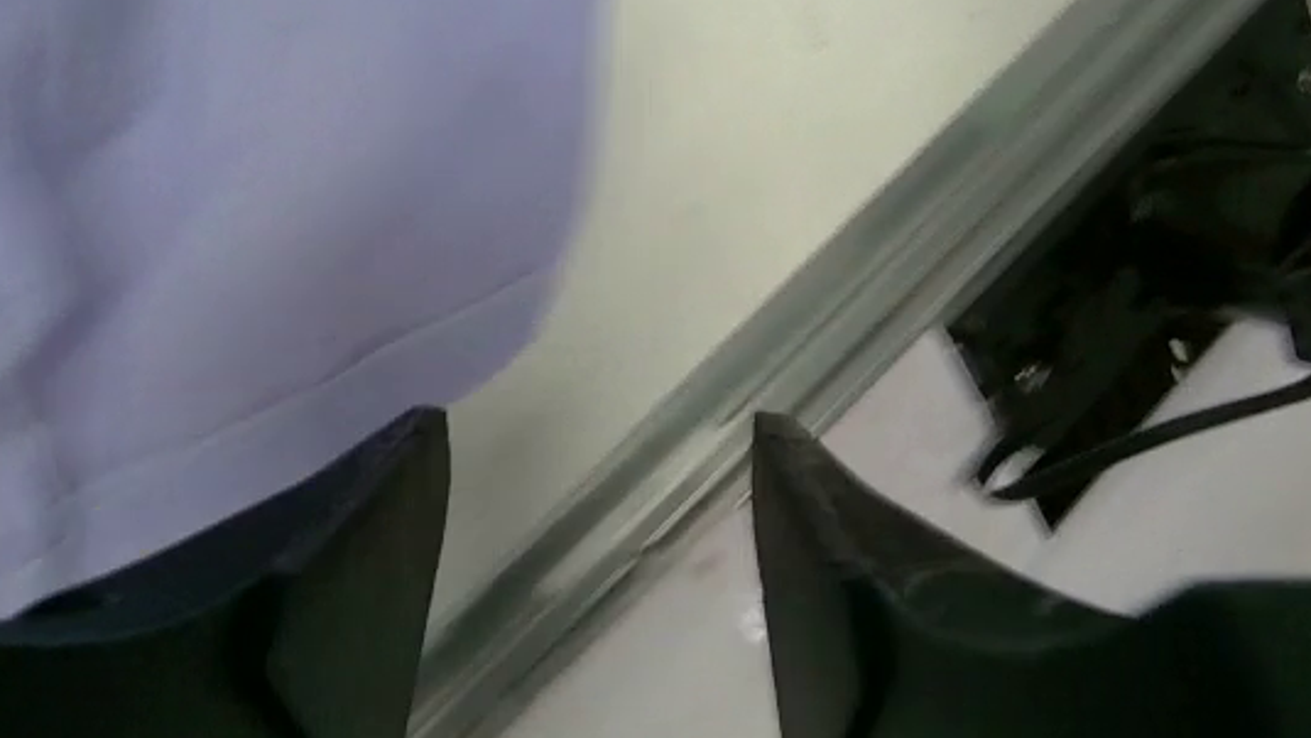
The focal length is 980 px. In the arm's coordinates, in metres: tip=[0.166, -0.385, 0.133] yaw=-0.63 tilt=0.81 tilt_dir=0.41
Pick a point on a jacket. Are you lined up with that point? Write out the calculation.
Jacket: at (211, 94)
Going straight down, the gripper lands at: (401, 290)
Gap right in the picture ~ -0.042 m
Gap up in the picture ~ 0.049 m
Picture right, in the arm's axes = (cos(yaw), sin(yaw)) = (cos(-0.63), sin(-0.63)) = (0.808, -0.589)
Picture up, in the arm's axes = (-sin(yaw), cos(yaw)) = (0.589, 0.808)
Move = gap right * picture right + gap up * picture up = -0.042 * (0.808, -0.589) + 0.049 * (0.589, 0.808) = (-0.005, 0.064) m
New position = tip + move = (0.166, -0.385) + (-0.005, 0.064) = (0.161, -0.321) m
Length of the move = sqrt((-0.005)**2 + 0.064**2) = 0.064 m
Lined up (within 0.02 m)? 0.064 >= 0.02, so no
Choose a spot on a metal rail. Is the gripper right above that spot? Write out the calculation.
Metal rail: at (895, 253)
Going straight down, the gripper lands at: (401, 290)
Gap right in the picture ~ 0.165 m
Gap up in the picture ~ -0.002 m
Picture right, in the arm's axes = (cos(yaw), sin(yaw)) = (cos(-0.63), sin(-0.63)) = (0.808, -0.589)
Picture up, in the arm's axes = (-sin(yaw), cos(yaw)) = (0.589, 0.808)
Move = gap right * picture right + gap up * picture up = 0.165 * (0.808, -0.589) + (-0.002) * (0.589, 0.808) = (0.132, -0.099) m
New position = tip + move = (0.166, -0.385) + (0.132, -0.099) = (0.298, -0.484) m
Length of the move = sqrt(0.132**2 + (-0.099)**2) = 0.165 m
Lined up (within 0.02 m)? 0.165 >= 0.02, so no
